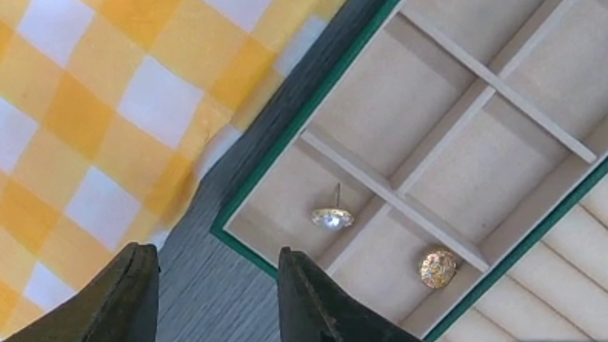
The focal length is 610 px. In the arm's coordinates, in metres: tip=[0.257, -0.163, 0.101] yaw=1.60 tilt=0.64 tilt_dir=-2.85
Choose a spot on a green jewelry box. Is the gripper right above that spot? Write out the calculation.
Green jewelry box: pixel (551, 26)
Going straight down, the gripper lands at: (252, 188)
Gap right in the image ≈ 0.091 m
Gap up in the image ≈ 0.054 m
Image right, in the arm's axes = (cos(yaw), sin(yaw)) = (cos(1.60), sin(1.60)) = (-0.029, 1.000)
Image up, in the arm's axes = (-sin(yaw), cos(yaw)) = (-1.000, -0.029)
Move = gap right × image right + gap up × image up = 0.091 × (-0.029, 1.000) + 0.054 × (-1.000, -0.029) = (-0.057, 0.089) m
New position = tip + move = (0.257, -0.163) + (-0.057, 0.089) = (0.200, -0.074) m
Length of the move = √((-0.057)² + 0.089²) = 0.106 m
Lined up (within 0.02 m)? 0.106 ≥ 0.02, so no
